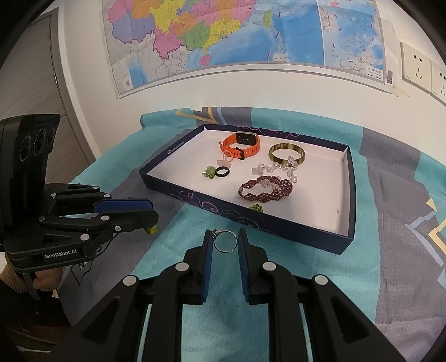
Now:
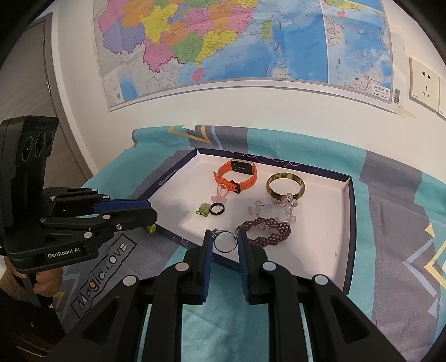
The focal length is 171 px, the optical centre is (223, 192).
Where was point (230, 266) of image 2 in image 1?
[233, 218]
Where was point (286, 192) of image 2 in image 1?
[287, 157]
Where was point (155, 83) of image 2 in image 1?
[164, 69]
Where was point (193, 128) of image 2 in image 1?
[200, 109]
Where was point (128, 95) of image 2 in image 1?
[137, 81]
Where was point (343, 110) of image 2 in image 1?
[340, 89]
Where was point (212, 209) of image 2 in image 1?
[218, 172]
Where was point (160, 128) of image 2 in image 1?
[168, 111]
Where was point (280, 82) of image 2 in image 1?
[281, 65]
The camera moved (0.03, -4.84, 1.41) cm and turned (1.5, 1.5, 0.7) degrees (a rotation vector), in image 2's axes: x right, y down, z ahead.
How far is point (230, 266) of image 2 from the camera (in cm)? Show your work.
Same point in image 1: (233, 218)
Lens distortion: too large to triangulate
Estimated depth ≈ 17.0 cm
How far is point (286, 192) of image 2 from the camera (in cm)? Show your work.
Same point in image 1: (287, 157)
Lens distortion: small
Corrected for the turn = (287, 157) rotated by (-1.5, -1.5, -0.7) degrees = (281, 161)
Shift in y = 161 − 192 = -31 px
Pixels from centre = 161 − 192 = -31 px
Depth = (focal length × move down − pixels from centre × move ahead) / shift = (171 × (-4.84) − (-31) × 1.41) / (-31) = (-827.64 − (-43.71)) / (-31) = -783.93 / (-31) = 25.3 cm
